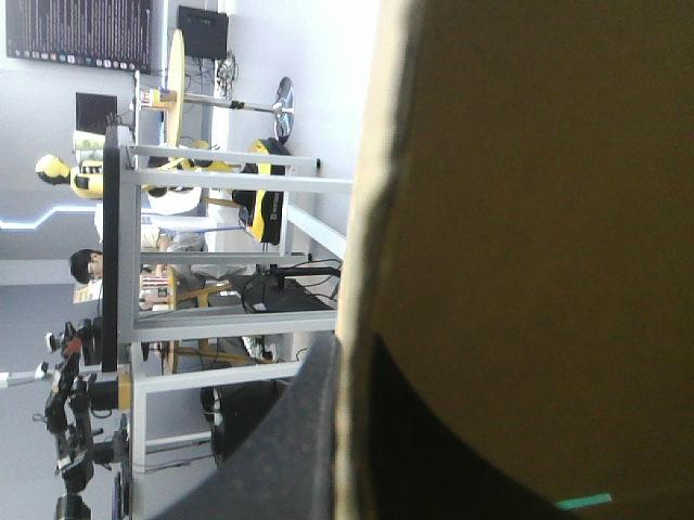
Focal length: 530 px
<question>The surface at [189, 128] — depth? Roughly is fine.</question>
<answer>around 5.2 metres</answer>
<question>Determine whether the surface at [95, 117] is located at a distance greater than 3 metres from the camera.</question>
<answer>yep</answer>
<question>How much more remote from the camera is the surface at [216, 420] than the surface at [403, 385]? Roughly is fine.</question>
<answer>around 2.4 metres</answer>
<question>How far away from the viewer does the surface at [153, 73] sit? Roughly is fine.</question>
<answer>around 5.5 metres</answer>
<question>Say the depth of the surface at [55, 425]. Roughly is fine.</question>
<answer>around 2.0 metres</answer>
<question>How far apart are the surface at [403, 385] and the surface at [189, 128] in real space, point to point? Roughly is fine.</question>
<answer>around 5.4 metres</answer>
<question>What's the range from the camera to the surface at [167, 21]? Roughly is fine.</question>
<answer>around 5.4 metres</answer>
